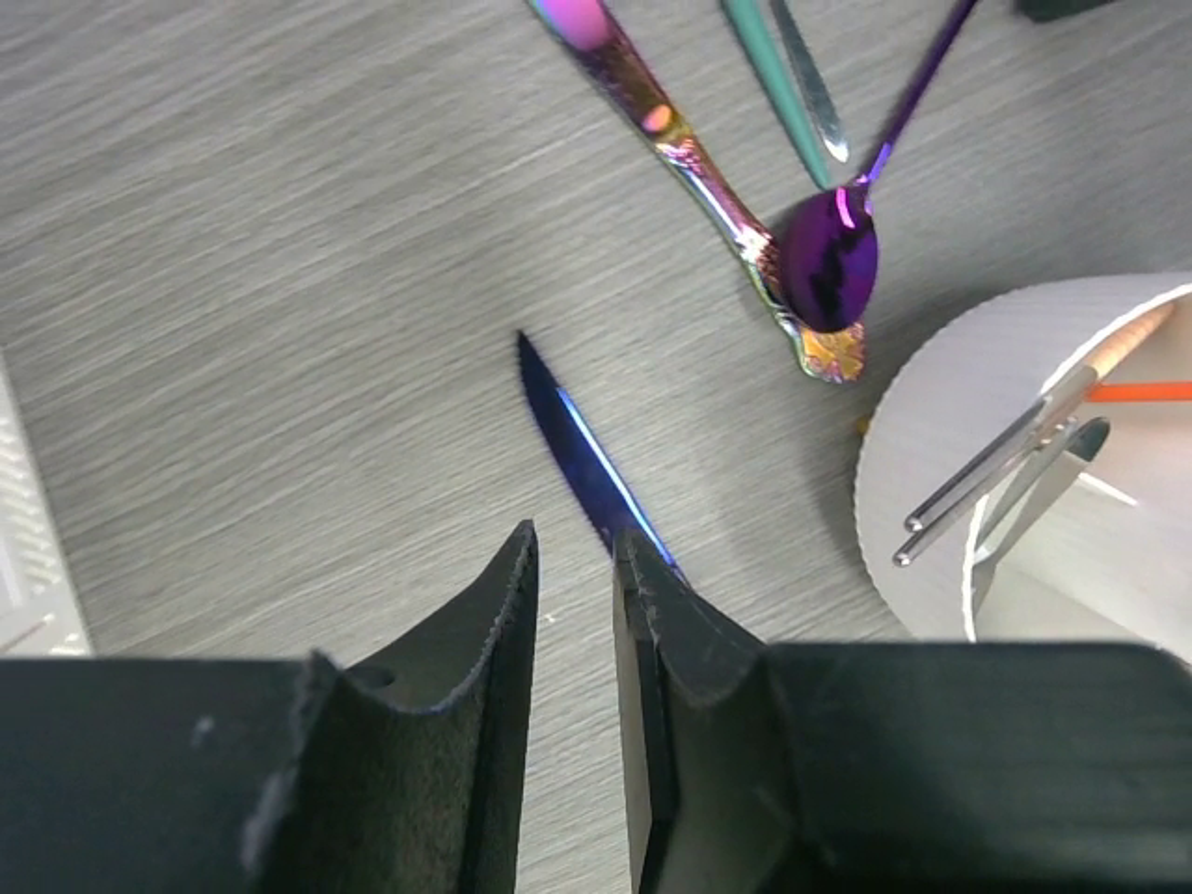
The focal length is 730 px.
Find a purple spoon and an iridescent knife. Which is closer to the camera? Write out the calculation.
Purple spoon: pixel (829, 241), depth ≈ 24.2 cm
Iridescent knife: pixel (609, 507), depth ≈ 27.5 cm
Compare the depths: 24.2 < 27.5
Closer: purple spoon
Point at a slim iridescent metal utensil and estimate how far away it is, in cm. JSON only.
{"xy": [585, 27], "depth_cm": 24.0}
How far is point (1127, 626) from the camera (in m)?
0.205
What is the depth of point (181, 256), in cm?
24.5
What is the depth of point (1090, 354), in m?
0.184
